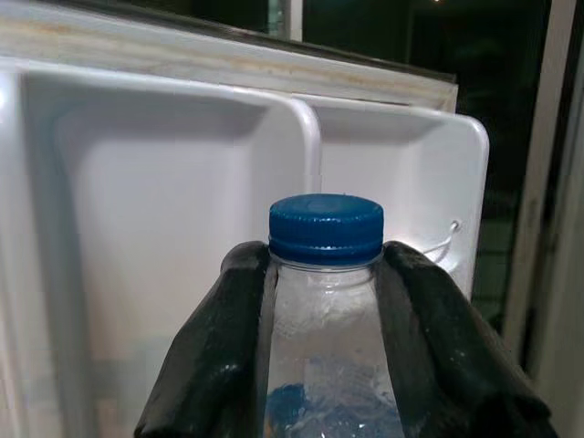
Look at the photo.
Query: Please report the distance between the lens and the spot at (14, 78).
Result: 14.5 centimetres
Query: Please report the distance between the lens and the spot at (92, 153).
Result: 18.3 centimetres
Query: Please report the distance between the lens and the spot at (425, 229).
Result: 34.4 centimetres
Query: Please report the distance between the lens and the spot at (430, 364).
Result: 6.1 centimetres
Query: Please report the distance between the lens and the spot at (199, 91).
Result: 19.4 centimetres
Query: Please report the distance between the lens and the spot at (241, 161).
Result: 23.5 centimetres
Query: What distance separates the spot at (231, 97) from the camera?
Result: 20.5 centimetres
